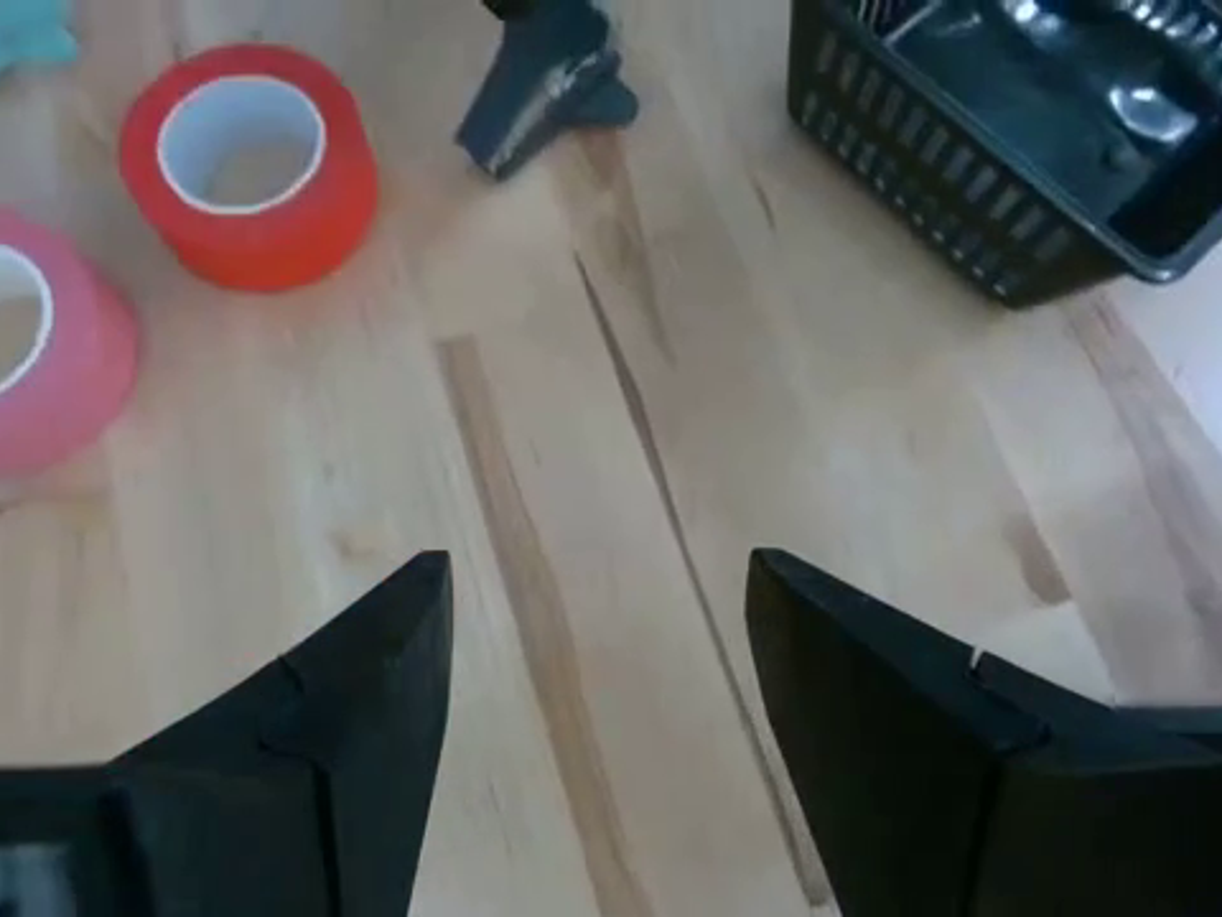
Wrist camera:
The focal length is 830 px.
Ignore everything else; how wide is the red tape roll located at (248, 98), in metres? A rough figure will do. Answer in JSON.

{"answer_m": 0.06}

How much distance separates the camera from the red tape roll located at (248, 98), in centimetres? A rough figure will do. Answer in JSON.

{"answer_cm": 22}

